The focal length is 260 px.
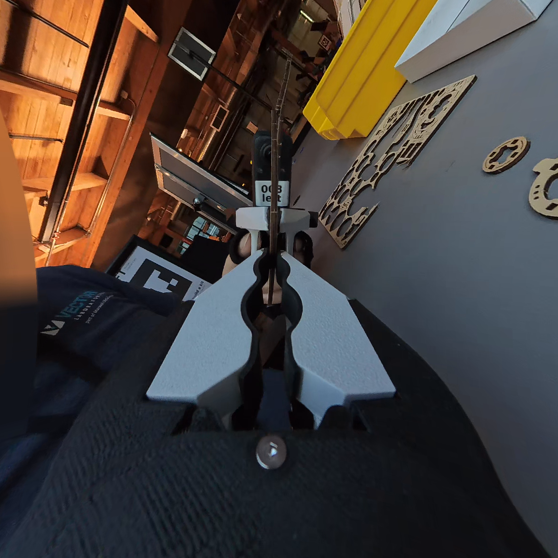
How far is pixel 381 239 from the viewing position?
22.2 cm

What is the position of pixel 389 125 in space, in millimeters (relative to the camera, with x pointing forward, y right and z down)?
(331, 145, -201)

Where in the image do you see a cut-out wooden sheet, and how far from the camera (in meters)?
(397, 158), 0.271 meters

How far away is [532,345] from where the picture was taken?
9.7cm

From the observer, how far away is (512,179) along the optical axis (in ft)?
0.45

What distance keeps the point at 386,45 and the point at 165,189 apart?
2.269 feet

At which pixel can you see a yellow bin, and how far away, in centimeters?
(361,74), 35.8 centimeters

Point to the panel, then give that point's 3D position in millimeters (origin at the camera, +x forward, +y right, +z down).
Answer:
(273, 178), at (125, -3, -50)

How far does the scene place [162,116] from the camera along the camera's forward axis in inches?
174.28

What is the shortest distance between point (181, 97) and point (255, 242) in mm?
5410

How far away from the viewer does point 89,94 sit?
3.04m

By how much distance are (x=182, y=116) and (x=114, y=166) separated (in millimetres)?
1551

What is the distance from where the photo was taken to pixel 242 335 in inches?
3.19

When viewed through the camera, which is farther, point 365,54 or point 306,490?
point 365,54

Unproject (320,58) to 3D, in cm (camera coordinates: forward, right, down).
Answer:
(471.5, 77.2, -414.5)

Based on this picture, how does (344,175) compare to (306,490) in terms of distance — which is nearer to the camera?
(306,490)

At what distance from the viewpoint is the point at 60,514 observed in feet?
0.15

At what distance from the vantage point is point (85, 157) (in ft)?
13.87

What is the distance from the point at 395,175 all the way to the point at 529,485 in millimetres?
243

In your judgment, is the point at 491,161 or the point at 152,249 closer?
the point at 491,161

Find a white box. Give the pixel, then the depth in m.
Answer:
(474, 14), 0.202 m
